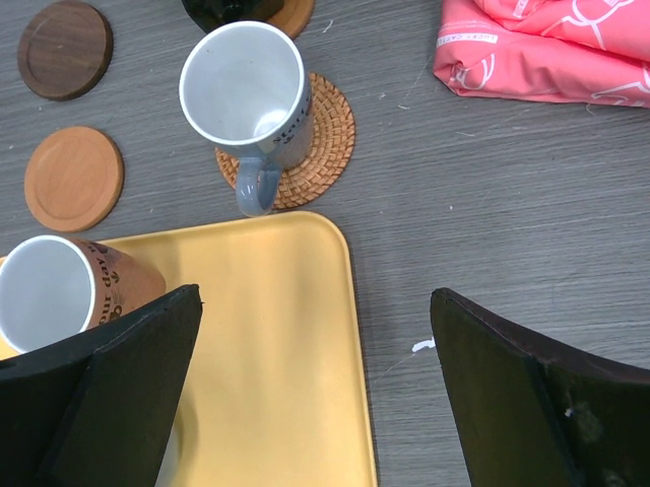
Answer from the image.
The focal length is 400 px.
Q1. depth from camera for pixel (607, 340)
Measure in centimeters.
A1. 24.7 centimeters

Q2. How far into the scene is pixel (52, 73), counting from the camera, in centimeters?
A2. 33.9 centimeters

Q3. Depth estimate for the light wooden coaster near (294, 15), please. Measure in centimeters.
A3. 30.4 centimeters

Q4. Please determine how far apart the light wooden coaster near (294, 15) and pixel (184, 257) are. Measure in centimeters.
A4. 20.3 centimeters

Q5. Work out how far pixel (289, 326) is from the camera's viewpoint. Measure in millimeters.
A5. 283 millimeters

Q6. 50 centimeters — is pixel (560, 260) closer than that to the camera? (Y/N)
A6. Y

